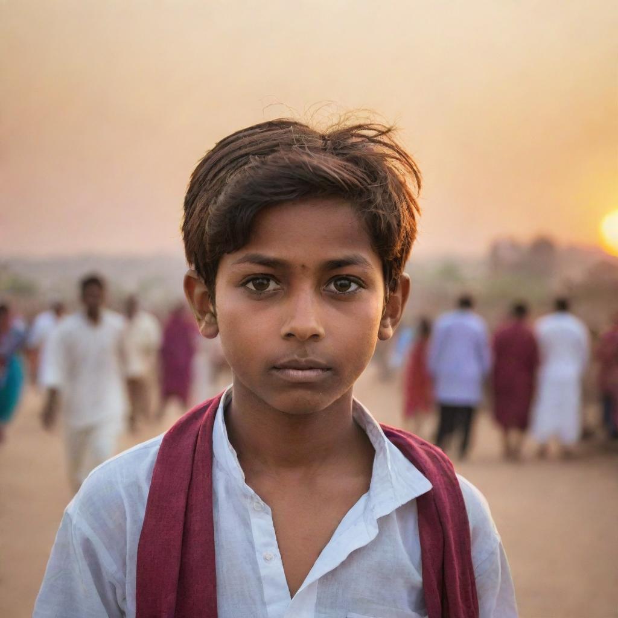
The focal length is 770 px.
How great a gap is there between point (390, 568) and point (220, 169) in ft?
3.00

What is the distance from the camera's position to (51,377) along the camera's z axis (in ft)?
20.5

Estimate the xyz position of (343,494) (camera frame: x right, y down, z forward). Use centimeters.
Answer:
(8, 41, 171)

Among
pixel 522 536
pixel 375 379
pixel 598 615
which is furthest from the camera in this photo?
pixel 375 379

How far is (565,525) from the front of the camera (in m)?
6.84

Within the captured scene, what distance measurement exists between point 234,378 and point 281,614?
0.50 meters

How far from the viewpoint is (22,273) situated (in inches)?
1182

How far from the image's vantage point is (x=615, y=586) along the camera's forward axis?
530 cm

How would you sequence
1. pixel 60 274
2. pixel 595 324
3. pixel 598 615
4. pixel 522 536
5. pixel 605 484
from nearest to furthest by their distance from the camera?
pixel 598 615
pixel 522 536
pixel 605 484
pixel 595 324
pixel 60 274

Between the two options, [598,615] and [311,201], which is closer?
[311,201]

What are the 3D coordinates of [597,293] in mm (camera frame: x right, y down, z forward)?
(6587, -365, 17531)

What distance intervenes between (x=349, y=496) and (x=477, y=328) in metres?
8.08

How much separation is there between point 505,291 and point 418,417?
517 inches

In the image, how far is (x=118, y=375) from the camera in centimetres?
661

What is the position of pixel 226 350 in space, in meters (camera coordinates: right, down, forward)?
(-0.17, 0.09, 1.61)

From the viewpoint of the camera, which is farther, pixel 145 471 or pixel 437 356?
pixel 437 356

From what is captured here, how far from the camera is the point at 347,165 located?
5.36 ft

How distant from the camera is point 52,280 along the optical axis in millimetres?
30609

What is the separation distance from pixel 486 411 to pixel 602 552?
974cm

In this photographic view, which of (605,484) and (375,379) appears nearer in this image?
(605,484)

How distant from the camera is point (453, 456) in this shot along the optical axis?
9844 mm

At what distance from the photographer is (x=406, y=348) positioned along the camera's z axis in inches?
558

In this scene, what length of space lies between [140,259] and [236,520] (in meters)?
35.5
